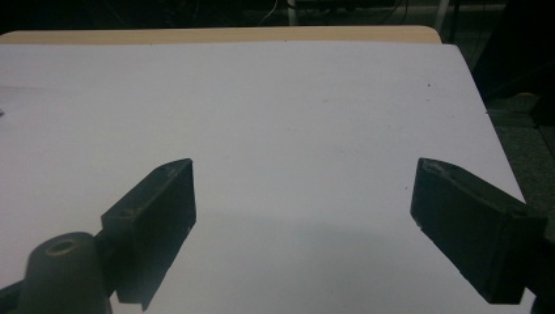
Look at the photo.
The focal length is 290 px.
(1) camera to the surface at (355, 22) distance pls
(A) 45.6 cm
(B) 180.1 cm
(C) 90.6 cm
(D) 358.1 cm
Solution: (B)
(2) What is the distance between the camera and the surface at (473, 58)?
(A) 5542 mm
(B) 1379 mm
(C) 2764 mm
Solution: (B)
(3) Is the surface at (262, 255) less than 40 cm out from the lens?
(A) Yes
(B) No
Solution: (A)
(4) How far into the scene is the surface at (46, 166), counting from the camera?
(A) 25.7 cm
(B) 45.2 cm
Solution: (A)
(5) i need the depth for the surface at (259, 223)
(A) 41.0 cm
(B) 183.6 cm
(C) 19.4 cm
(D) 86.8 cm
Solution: (C)
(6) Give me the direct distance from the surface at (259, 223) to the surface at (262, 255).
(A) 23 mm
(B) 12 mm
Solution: (A)
